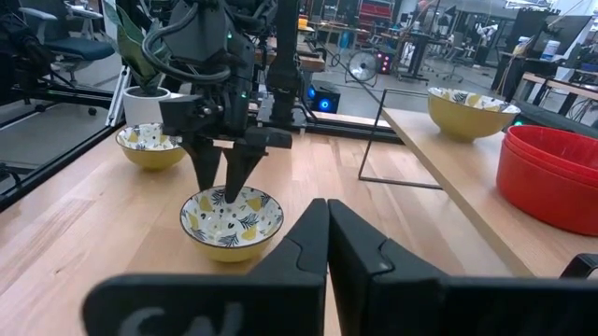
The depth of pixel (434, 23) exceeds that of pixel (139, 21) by 392.3cm.
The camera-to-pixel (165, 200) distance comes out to 48.0cm.
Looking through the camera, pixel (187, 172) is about 55.7cm away.
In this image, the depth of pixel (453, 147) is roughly 42.3cm.
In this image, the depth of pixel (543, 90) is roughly 328.0cm.
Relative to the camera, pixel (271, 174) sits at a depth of 59.4cm.
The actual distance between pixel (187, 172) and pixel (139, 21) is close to 33.7cm.
